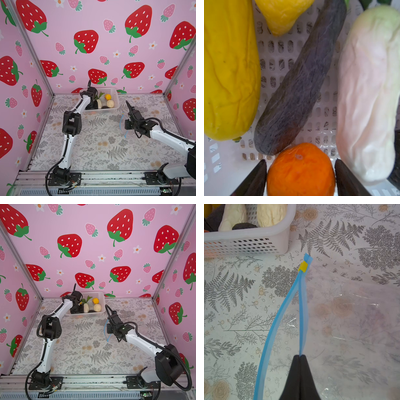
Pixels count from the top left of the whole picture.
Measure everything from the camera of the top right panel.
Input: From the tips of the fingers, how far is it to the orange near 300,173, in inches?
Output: 0.8 inches.
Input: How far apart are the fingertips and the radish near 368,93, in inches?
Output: 3.0 inches.
